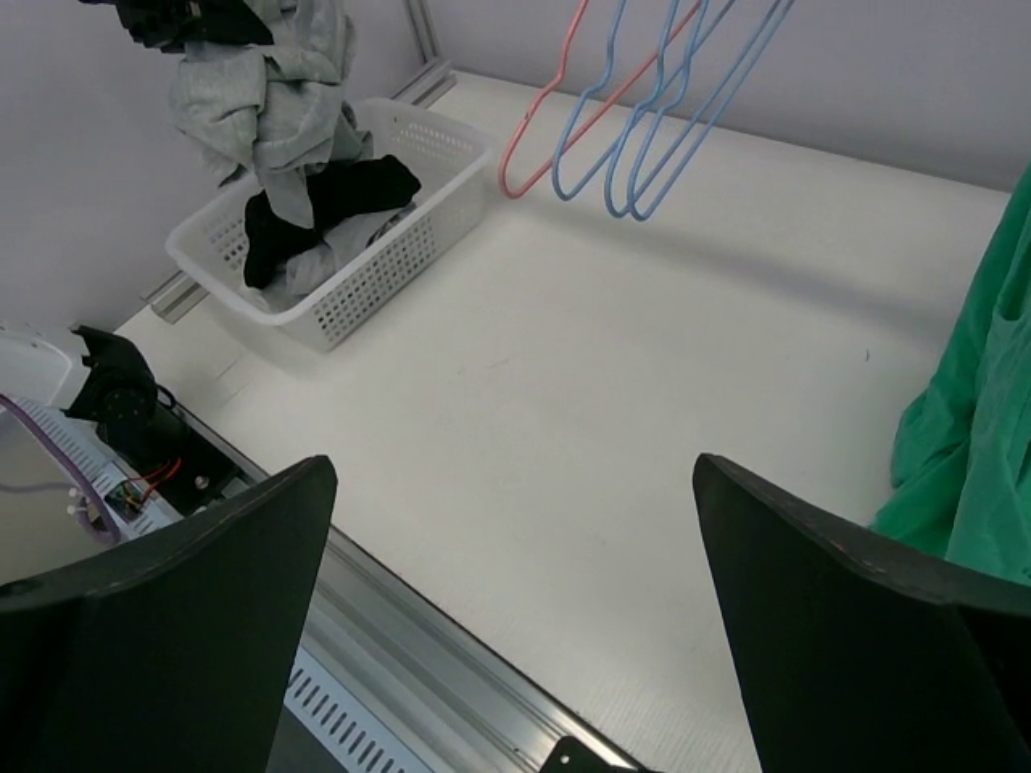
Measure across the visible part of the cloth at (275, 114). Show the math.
Real span ~ 13.9 cm
Edges: (180, 130), (346, 103)
Apparent span = sqrt((346 - 180)**2 + (130 - 103)**2) = 168 px
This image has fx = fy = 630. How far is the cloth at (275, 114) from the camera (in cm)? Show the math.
Depth = focal length * real span / apparent span = 630 * 13.9 / 168 = 52.1 cm
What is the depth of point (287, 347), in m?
0.748
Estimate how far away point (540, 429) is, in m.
0.616
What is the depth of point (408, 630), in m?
0.520
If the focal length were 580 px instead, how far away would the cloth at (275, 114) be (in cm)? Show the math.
Depth = focal length * real span / apparent span = 580 * 13.9 / 168 = 48.0 cm
